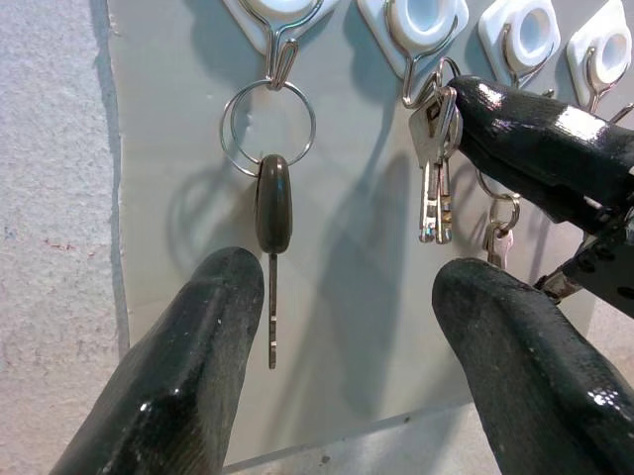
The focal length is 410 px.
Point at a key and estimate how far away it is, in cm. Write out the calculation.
Position in the image: (498, 241)
Edge pixels: (483, 240), (509, 248)
Apparent size = sqrt((509 - 483)**2 + (248 - 240)**2) = 27 px
True size ~ 1.5 cm
Depth = focal length * true size / apparent size = 410 * 1.5 / 27 = 22.8 cm
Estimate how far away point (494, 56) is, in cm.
18.4
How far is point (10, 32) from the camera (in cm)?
11.8
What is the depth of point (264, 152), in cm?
15.2
